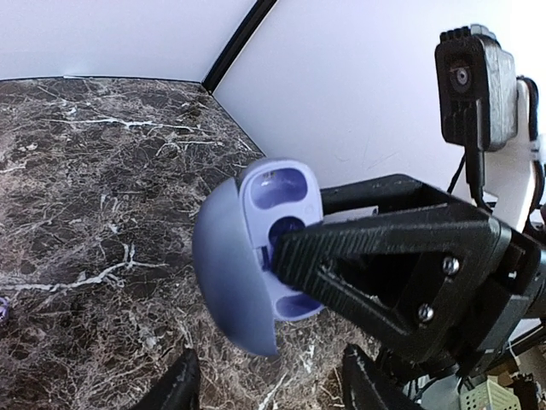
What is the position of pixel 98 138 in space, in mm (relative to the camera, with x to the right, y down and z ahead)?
(-246, -98, 375)

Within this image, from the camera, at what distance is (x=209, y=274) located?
8.8 centimetres

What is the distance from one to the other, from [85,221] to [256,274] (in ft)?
0.94

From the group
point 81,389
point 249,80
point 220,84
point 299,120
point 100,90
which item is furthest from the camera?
point 220,84

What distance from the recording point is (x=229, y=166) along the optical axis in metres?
0.53

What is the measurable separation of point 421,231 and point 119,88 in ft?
1.84

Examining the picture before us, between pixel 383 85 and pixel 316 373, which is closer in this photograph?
pixel 316 373

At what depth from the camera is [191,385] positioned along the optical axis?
2.65 inches

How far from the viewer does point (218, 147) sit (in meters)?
0.55

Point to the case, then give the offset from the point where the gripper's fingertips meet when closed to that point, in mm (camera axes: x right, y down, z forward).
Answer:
(281, 184), offset (3, -61, 3)

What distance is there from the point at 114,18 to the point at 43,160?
308 mm

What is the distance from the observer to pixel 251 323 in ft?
0.29

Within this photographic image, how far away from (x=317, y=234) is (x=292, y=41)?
0.66 m

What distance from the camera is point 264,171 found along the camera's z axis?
0.09 meters

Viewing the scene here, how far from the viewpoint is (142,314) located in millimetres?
268

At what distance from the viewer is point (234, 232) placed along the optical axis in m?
0.09

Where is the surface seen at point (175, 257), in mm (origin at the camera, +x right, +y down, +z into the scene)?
(-109, 62, 339)

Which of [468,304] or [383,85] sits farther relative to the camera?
[383,85]
